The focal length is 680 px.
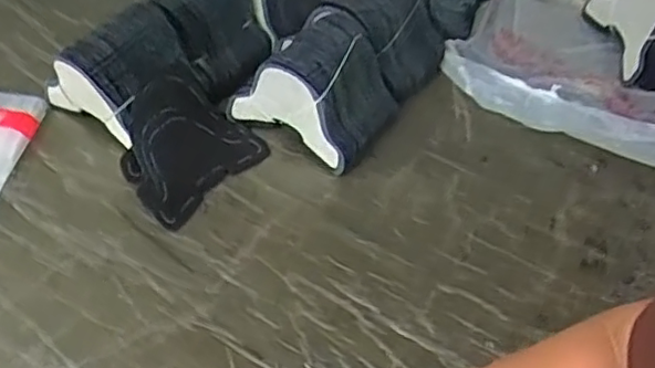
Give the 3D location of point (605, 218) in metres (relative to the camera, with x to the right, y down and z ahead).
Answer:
(0.235, 0.031, 0.614)

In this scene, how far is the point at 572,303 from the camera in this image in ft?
1.803

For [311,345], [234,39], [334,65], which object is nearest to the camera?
[311,345]

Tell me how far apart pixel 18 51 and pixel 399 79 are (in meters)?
0.411

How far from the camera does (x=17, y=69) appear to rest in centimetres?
69.9

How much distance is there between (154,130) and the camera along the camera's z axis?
604 millimetres

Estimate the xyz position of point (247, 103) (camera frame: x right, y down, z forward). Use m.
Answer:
(-0.078, -0.077, 0.651)

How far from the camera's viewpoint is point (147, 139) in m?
0.598

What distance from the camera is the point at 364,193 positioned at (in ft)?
2.017

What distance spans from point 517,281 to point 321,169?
196 mm

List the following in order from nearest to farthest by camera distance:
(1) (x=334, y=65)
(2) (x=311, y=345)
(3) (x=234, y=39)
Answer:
(2) (x=311, y=345), (1) (x=334, y=65), (3) (x=234, y=39)

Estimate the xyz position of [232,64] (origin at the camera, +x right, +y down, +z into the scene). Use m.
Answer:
(-0.098, -0.122, 0.694)

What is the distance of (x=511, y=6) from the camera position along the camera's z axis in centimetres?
84.4

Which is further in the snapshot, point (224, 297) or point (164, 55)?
point (164, 55)

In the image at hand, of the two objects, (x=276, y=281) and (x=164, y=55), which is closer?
(x=276, y=281)

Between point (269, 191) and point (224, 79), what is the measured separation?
0.467 ft

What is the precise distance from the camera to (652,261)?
0.589 m

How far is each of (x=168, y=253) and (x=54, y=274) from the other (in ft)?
0.307

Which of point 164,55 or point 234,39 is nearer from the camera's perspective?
point 164,55

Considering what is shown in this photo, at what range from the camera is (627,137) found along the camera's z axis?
24.63 inches

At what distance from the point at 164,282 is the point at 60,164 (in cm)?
17.5

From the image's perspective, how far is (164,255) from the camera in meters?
0.549

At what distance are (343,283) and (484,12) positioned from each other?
1.321 feet
